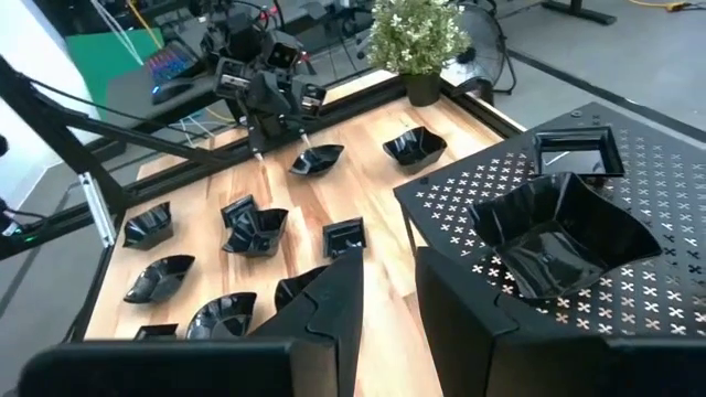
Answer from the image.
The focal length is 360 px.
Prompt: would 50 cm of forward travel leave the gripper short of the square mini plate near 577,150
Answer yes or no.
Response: No.

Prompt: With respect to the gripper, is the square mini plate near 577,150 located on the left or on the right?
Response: Right for the square mini plate near 577,150.

